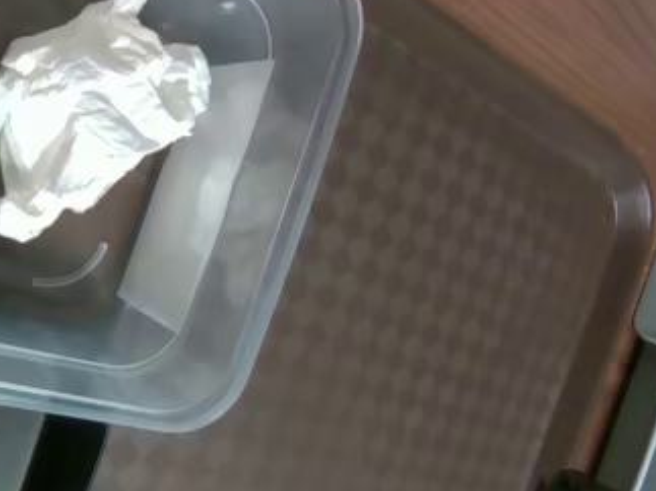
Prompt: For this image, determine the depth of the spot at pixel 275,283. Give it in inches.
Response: Approx. 7.1 in

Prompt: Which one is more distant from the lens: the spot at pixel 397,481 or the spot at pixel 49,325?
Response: The spot at pixel 397,481

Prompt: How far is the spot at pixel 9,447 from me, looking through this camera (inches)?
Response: Approx. 9.1 in

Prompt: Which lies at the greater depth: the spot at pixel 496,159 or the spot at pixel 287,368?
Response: The spot at pixel 496,159

